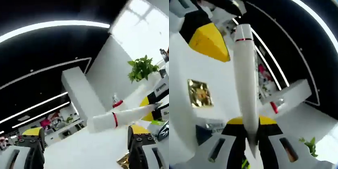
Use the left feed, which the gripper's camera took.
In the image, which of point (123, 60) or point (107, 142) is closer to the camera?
point (107, 142)

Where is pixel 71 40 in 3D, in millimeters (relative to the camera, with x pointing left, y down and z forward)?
(383, -1296, 2274)

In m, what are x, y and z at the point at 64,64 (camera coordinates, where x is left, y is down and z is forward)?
(0.733, -0.710, 2.979)

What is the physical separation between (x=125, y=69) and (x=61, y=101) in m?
4.062

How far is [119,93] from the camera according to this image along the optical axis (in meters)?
2.984

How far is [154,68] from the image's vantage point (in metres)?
0.673

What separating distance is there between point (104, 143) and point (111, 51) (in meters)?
2.874

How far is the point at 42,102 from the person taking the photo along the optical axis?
4.240 metres

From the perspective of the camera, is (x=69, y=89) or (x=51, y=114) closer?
(x=69, y=89)

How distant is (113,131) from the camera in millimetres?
375

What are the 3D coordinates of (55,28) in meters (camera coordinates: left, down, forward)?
(0.692, -1.365, 1.705)

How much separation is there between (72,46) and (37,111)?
421.7cm

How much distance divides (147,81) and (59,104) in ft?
16.573

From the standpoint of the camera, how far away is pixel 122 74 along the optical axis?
2641 mm

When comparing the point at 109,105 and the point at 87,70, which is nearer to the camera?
the point at 109,105

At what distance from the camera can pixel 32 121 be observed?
13.568 feet

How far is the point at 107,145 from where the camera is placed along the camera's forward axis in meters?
0.264

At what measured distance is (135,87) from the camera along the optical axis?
2.312 m

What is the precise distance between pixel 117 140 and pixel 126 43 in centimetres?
259.8

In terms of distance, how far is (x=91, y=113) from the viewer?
2.715 meters

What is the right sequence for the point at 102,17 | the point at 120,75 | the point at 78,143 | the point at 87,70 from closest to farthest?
the point at 78,143 → the point at 102,17 → the point at 120,75 → the point at 87,70

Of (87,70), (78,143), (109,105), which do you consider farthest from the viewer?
(87,70)

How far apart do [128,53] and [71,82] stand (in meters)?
2.144
